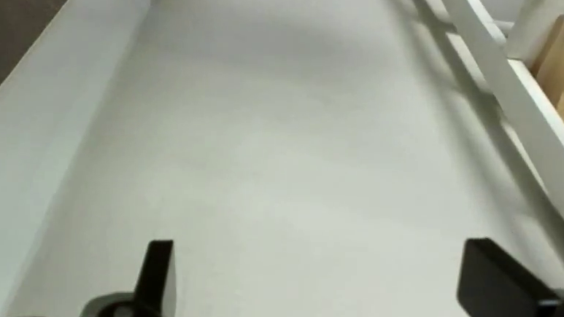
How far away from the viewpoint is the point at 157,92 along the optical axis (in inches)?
21.03

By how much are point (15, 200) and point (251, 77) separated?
12.55 inches

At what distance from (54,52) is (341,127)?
300 mm

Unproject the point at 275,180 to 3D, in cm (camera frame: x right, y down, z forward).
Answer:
(-0.6, 1.9, 47.2)

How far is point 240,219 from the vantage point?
0.420 m

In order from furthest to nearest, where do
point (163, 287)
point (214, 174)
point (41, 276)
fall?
point (214, 174)
point (41, 276)
point (163, 287)

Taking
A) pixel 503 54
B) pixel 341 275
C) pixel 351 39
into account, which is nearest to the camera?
pixel 341 275

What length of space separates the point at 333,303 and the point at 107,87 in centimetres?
30.6

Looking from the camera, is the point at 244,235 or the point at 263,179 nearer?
the point at 244,235

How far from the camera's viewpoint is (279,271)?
388mm

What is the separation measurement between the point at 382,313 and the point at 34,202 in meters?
0.257

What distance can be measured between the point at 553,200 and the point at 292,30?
0.377 metres

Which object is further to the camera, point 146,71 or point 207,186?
point 146,71

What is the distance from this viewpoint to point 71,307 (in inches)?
12.40

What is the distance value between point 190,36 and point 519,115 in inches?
15.07

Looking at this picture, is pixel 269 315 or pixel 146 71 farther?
pixel 146 71

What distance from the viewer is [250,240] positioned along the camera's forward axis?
15.90 inches

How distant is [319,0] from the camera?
0.855 meters

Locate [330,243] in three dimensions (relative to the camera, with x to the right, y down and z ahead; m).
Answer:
(0.037, 0.068, 0.427)

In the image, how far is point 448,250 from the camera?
0.461m

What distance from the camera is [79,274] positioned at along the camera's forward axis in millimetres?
335

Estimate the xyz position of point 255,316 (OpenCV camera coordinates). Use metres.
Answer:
(-0.017, 0.105, 0.350)

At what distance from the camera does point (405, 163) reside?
21.60 inches
